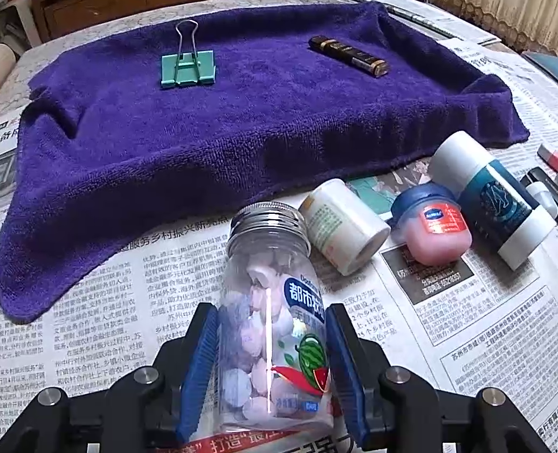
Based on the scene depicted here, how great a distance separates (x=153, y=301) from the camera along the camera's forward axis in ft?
0.428

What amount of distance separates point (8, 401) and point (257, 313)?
0.123 meters

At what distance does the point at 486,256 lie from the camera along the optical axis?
0.152 meters

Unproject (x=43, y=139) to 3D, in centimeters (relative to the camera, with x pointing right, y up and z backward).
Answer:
(-13.2, 5.0, -14.8)

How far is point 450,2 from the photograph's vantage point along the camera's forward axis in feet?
6.561

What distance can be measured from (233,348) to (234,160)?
0.267 feet

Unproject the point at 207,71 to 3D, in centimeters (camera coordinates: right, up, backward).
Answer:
(-5.4, 11.9, -23.0)

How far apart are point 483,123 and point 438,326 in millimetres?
155

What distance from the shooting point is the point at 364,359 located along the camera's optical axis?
0.083 metres

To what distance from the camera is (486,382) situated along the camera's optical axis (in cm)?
11.1

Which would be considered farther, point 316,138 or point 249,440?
point 316,138

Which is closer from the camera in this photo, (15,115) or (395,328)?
(395,328)

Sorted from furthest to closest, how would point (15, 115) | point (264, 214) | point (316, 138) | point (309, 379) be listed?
point (15, 115), point (316, 138), point (264, 214), point (309, 379)

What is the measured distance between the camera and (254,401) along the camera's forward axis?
7.9 centimetres

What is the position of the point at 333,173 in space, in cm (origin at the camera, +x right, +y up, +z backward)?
(2.9, 2.8, -16.9)

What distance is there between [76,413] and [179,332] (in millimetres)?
63

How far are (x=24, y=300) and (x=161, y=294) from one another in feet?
0.237

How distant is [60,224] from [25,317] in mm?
48

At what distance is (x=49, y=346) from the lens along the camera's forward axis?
0.113 m

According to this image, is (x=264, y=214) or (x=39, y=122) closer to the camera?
(x=264, y=214)

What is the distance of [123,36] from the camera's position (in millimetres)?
242

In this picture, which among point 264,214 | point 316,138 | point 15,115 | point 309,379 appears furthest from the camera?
point 15,115

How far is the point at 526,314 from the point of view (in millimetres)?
130
